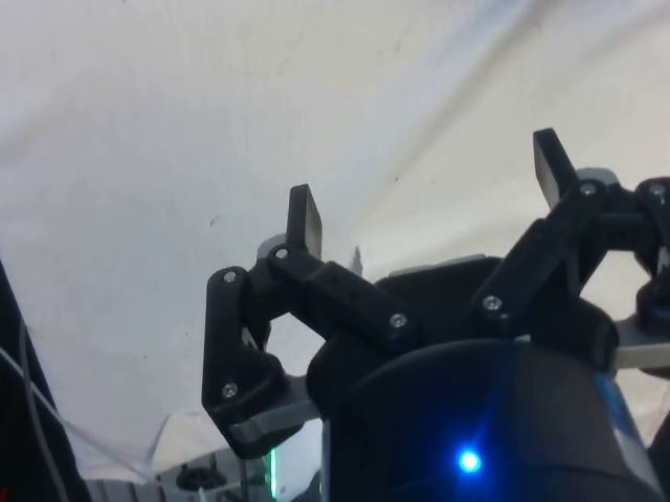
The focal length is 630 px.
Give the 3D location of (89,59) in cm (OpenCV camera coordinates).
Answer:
(-21.0, -17.3, 54.5)

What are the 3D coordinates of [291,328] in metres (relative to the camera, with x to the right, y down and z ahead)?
(-0.054, 0.079, 0.750)

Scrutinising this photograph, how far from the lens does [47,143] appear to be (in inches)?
23.31

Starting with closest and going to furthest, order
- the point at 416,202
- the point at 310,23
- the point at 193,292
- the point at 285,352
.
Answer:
the point at 310,23 → the point at 416,202 → the point at 193,292 → the point at 285,352

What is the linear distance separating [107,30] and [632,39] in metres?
0.45

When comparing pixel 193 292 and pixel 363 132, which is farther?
pixel 193 292

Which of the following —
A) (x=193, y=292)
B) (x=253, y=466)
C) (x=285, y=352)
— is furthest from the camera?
(x=253, y=466)

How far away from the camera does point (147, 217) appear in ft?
2.13

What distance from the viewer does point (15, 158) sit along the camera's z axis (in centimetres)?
59.9

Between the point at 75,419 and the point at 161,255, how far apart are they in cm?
30.6

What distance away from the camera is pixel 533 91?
23.08 inches

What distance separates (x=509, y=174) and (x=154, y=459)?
61.8cm

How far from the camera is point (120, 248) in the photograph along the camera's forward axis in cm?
67.0

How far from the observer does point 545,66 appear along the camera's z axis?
572 millimetres

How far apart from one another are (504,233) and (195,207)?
0.33 meters

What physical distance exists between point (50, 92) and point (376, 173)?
0.30 meters

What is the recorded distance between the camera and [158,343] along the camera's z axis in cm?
76.0

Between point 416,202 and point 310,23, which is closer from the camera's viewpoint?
point 310,23

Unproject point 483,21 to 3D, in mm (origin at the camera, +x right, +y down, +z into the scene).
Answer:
(123, -204, 542)

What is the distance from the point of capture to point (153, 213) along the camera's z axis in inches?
25.42

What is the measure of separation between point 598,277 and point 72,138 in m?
0.57

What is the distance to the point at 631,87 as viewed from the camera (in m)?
0.59

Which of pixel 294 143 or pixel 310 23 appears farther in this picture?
pixel 294 143
